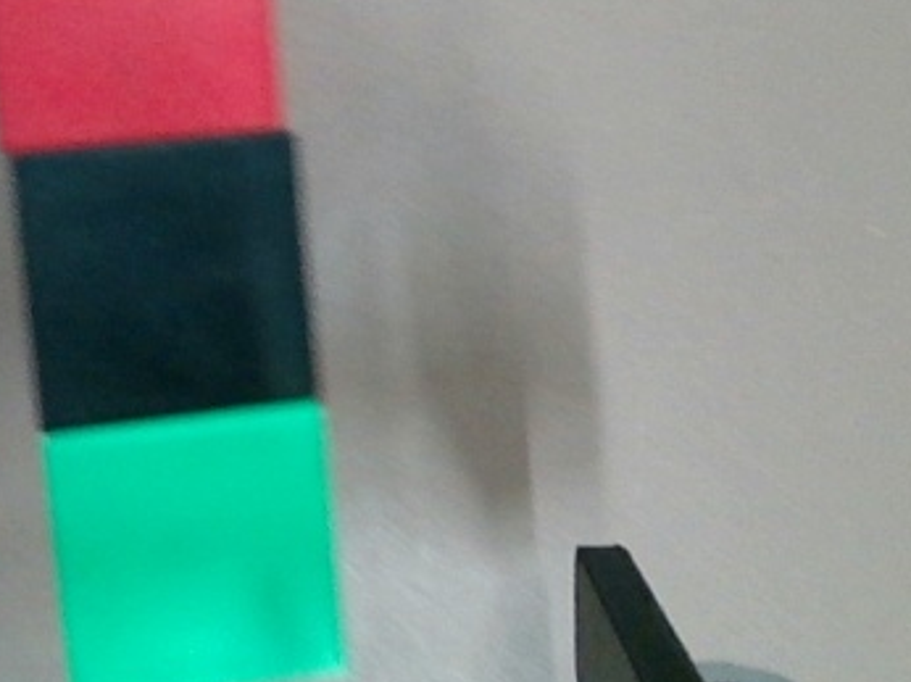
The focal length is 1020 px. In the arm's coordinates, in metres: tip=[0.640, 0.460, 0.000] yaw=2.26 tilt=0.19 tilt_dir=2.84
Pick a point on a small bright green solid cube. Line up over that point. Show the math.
Small bright green solid cube: at (193, 520)
Going straight down, the gripper lands at: (276, 567)
Gap right in the picture ≈ -0.014 m
Gap up in the picture ≈ 0.021 m
Picture right, in the arm's axes = (cos(yaw), sin(yaw)) = (cos(2.26), sin(2.26)) = (-0.636, 0.772)
Picture up, in the arm's axes = (-sin(yaw), cos(yaw)) = (-0.772, -0.636)
Move = gap right * picture right + gap up * picture up = -0.014 * (-0.636, 0.772) + 0.021 * (-0.772, -0.636) = (-0.007, -0.024) m
Goal = tip + move = (0.640, 0.460) + (-0.007, -0.024) = (0.633, 0.436) m
Distance to move = sqrt((-0.007)^2 + (-0.024)^2) = 0.025 m
Lined up before the move (within 0.02 m)? 0.025 >= 0.02, so no
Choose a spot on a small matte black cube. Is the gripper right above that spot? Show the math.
Small matte black cube: at (164, 251)
Going straight down, the gripper lands at: (276, 567)
Gap right in the picture ≈ -0.017 m
Gap up in the picture ≈ 0.054 m
Picture right, in the arm's axes = (cos(yaw), sin(yaw)) = (cos(2.26), sin(2.26)) = (-0.636, 0.772)
Picture up, in the arm's axes = (-sin(yaw), cos(yaw)) = (-0.772, -0.636)
Move = gap right * picture right + gap up * picture up = -0.017 * (-0.636, 0.772) + 0.054 * (-0.772, -0.636) = (-0.031, -0.047) m
Goal = tip + move = (0.640, 0.460) + (-0.031, -0.047) = (0.609, 0.413) m
Distance to move = sqrt((-0.031)^2 + (-0.047)^2) = 0.056 m
Lined up (within 0.02 m)? 0.056 >= 0.02, so no
